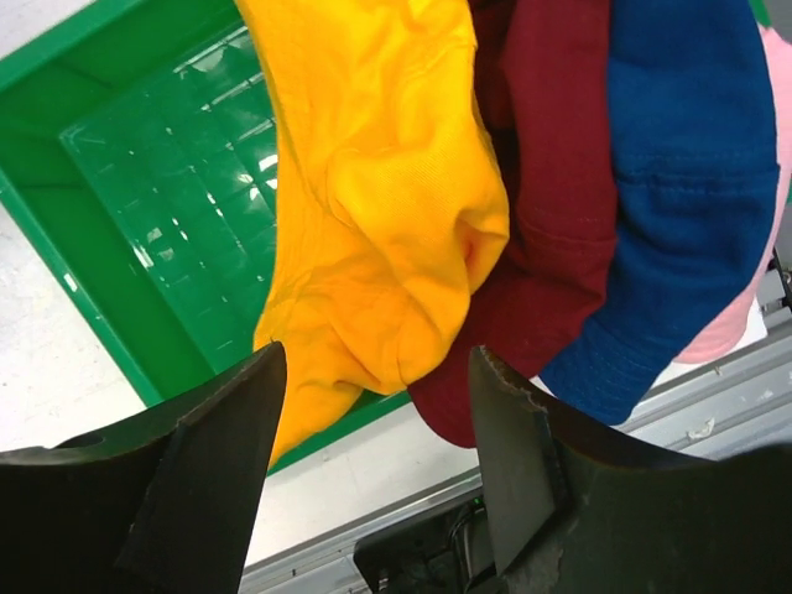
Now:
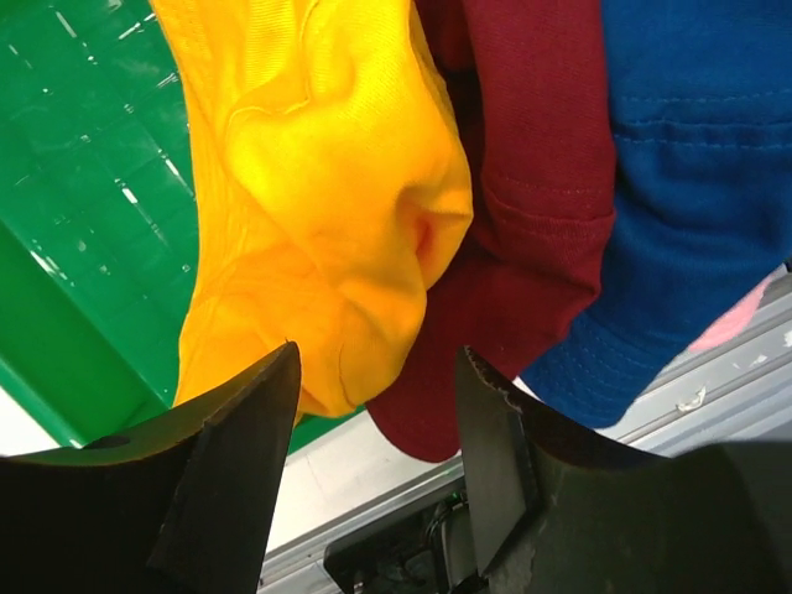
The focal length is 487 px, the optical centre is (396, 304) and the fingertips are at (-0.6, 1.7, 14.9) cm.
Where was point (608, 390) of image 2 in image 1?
[614, 389]
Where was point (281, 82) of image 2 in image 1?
[370, 132]
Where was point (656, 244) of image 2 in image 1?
[650, 265]
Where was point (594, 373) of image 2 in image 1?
[603, 373]
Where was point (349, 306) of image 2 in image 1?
[407, 304]
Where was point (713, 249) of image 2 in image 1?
[693, 270]
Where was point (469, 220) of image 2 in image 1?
[506, 240]
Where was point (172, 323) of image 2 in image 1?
[244, 323]
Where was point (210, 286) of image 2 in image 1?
[285, 291]
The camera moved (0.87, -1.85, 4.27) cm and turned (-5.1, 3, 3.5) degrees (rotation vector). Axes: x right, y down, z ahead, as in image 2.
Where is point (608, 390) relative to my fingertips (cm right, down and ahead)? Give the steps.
Match in image 1: (614, 389)
Lens distortion: small
With the camera's turn undone = (614, 389) rotated by (5.1, -3, -3.5) degrees = (585, 331)
Disparity in y = 331 − 390 = -59 px
Pixels from centre = 331 − 304 = 27 px
Depth = (focal length × move down − pixels from centre × move ahead) ÷ disparity = (487 × (-1.85) − 27 × 4.27) ÷ (-59) = (-900.95 − 115.29) ÷ (-59) = -1016.24 ÷ (-59) = 17.2 cm
Right of the camera = (x − centre x) × depth ÷ focal length = (608 − 396) × 17.2 ÷ 487 = 7.5 cm
Down from the camera = (y − centre y) × depth ÷ focal length = (390 − 304) × 17.2 ÷ 487 = 3.0 cm
From the fingertips = (right, down, depth) − fingertips = (7.5, 3.0, 17.2) − (-0.6, 1.7, 14.9) = (8.1, 1.3, 2.3) cm
Between the fingers? no
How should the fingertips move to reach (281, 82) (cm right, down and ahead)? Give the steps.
Match in image 1: (370, 132)
Lens distortion: small
With the camera's turn undone = (370, 132) rotated by (5.1, -3, -3.5) degrees = (331, 83)
Disparity in x = 331 − 281 = 50 px
Pixels from centre = 331 − 396 = -65 px
Depth = (focal length × move right − pixels from centre × move ahead) ÷ disparity = (487 × 0.87 − (-65) × 4.27) ÷ 50 = (423.69 − (-277.55)) ÷ 50 = 701.24 ÷ 50 = 14.0 cm
Right of the camera = (x − centre x) × depth ÷ focal length = (281 − 396) × 14.0 ÷ 487 = -3.3 cm
Down from the camera = (y − centre y) × depth ÷ focal length = (82 − 304) × 14.0 ÷ 487 = -6.4 cm
From the fingertips = (right, down, depth) − fingertips = (-3.3, -6.4, 14.0) − (-0.6, 1.7, 14.9) = (-2.7, -8.1, -0.9) cm
Between the fingers? no
